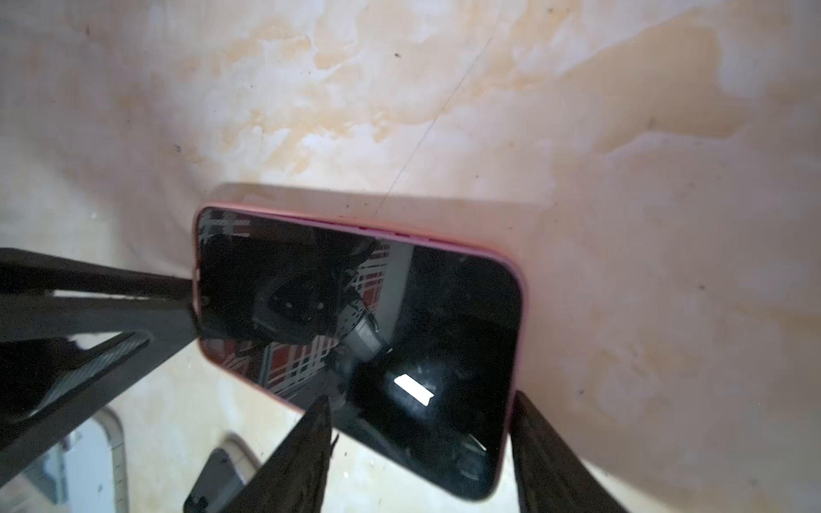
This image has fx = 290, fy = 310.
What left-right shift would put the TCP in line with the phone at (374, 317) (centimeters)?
1.3cm to the left
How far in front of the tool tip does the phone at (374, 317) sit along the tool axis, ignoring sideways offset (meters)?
0.020m
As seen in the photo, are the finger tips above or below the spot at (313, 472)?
above
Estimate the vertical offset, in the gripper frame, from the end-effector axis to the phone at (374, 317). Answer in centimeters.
2.1cm up
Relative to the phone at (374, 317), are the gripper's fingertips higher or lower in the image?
lower
